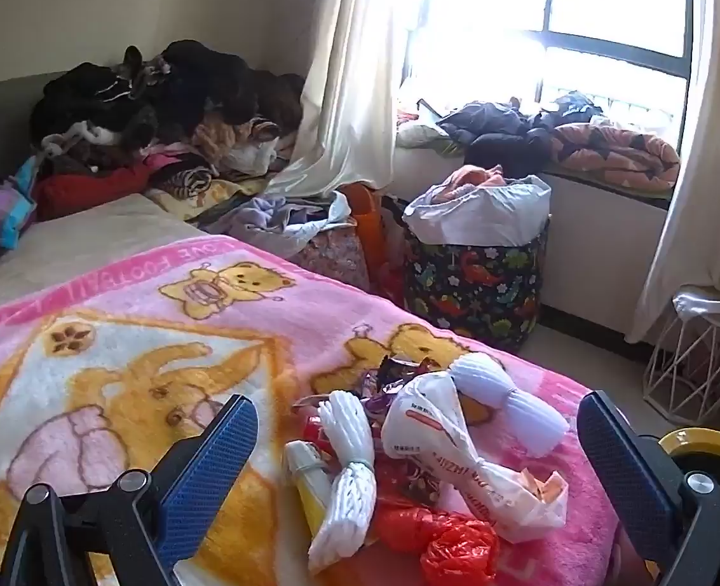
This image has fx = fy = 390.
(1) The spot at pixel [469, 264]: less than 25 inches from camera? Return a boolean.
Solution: False
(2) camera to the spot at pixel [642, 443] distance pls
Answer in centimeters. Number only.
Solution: 7.1
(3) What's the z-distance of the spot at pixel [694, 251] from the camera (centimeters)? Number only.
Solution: 95.3
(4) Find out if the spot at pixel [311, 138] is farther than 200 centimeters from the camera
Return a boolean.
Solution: False
